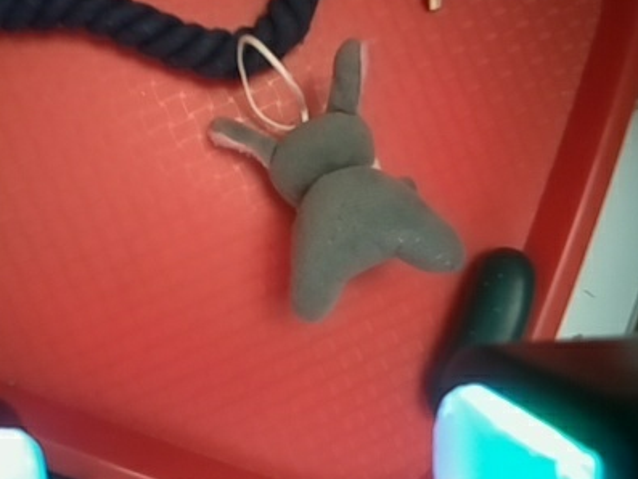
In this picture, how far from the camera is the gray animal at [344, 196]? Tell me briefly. I'd say 6.6 inches.
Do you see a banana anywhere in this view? No, there is no banana in view.
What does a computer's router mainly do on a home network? It directs data between devices and the internet.
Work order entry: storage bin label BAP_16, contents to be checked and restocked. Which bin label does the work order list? The work order lists bin label BAP_16.
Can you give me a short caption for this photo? A small plush toy with long ears lies face down on a red tray.
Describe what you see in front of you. I see a gray plush toy with long ears and a thin loop of cord, lying on a textured red tray with raised edges. A thick dark rope runs across the top left, and a dark, rounded object sits at the lower right. Parts of what looks like my gripper, with bright cyan patches, show at the bottom corners.
